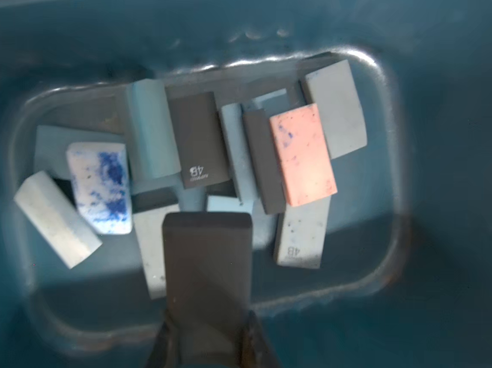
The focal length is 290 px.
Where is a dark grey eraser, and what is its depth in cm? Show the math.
Position in the image: (196, 125)
Opposite edges: (191, 95), (207, 184)
Apparent size = sqrt((207 - 191)**2 + (184 - 95)**2) = 90 px
Physical size ~ 4.4 cm
Depth = focal length * physical size / apparent size = 290 * 4.4 / 90 = 14.2 cm
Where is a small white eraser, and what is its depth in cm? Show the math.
Position in the image: (42, 202)
Opposite edges: (25, 180), (86, 257)
Apparent size = sqrt((86 - 25)**2 + (257 - 180)**2) = 98 px
Physical size ~ 4.4 cm
Depth = focal length * physical size / apparent size = 290 * 4.4 / 98 = 13.0 cm
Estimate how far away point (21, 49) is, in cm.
11.1
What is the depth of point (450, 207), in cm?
14.5
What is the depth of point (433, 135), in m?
0.147
